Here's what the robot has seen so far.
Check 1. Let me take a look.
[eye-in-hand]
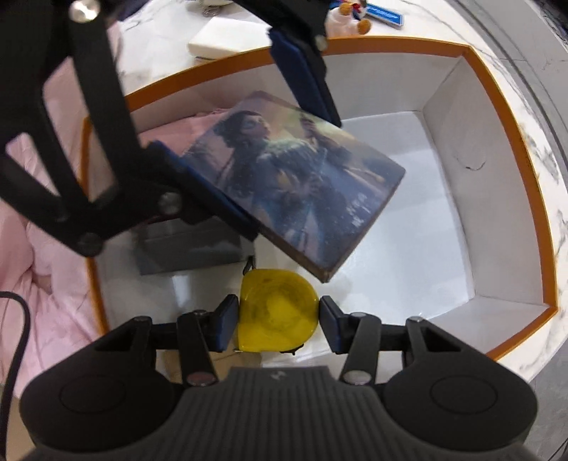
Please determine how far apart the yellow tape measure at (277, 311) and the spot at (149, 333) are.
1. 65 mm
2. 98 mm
1
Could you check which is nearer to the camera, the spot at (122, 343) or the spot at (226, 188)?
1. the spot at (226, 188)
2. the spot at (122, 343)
2
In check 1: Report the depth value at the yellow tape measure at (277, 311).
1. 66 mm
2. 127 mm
2
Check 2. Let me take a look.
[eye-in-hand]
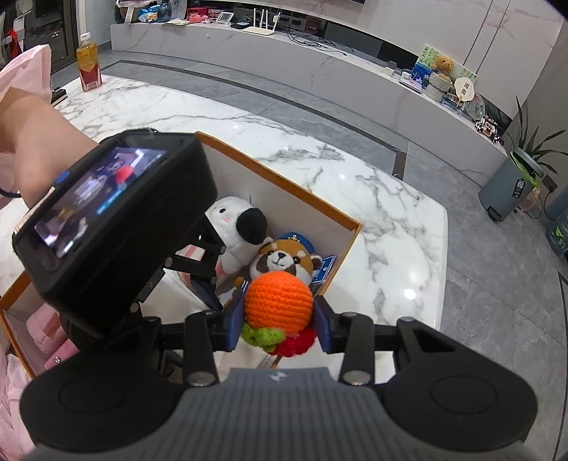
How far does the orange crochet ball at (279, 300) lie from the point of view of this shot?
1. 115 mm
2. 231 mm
1
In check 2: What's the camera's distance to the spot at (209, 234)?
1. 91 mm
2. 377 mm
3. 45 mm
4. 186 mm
4
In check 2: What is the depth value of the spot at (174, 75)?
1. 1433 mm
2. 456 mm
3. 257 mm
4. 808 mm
1
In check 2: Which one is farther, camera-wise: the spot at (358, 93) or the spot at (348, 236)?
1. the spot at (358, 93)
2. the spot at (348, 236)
1
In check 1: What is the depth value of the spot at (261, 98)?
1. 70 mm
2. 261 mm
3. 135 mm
3
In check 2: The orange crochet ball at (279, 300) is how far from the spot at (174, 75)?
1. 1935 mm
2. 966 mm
1
